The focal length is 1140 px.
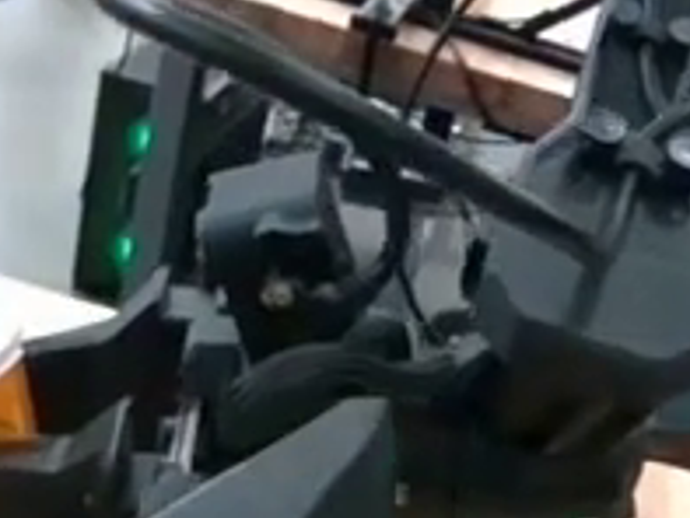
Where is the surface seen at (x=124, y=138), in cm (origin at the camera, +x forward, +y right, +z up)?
(213.5, -37.9, 21.5)

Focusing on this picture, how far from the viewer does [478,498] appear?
1.066 feet

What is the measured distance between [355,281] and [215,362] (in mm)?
53

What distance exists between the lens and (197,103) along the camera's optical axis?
1.882 metres

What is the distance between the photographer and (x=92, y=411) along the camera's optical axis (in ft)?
1.344

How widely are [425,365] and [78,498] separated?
0.119 metres

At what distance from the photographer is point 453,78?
1.548 meters

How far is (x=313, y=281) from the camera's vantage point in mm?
398

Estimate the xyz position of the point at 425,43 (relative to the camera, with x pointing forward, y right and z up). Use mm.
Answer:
(1580, 115, 298)

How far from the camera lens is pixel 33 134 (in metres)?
3.033

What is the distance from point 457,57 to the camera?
5.097 ft

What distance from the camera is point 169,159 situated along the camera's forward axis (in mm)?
1861

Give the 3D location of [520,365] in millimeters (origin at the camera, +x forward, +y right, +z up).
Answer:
(312, 49, -30)

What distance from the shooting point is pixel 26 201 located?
270.3 centimetres
